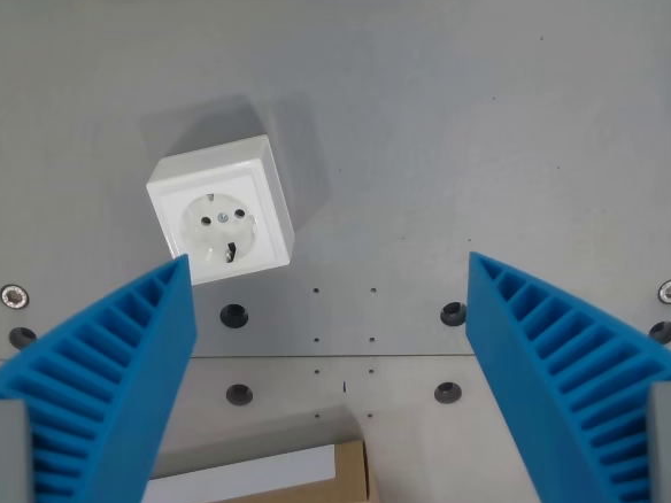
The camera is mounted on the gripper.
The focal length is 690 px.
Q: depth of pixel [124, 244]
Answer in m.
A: Estimated at 0.42 metres.
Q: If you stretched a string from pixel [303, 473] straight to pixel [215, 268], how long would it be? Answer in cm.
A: About 17 centimetres, straight-line.
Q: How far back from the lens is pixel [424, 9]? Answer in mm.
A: 366 millimetres.
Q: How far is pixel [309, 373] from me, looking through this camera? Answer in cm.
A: That's 46 centimetres.
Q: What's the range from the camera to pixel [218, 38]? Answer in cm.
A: Roughly 37 centimetres.
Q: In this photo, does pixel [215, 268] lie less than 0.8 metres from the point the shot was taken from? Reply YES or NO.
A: YES
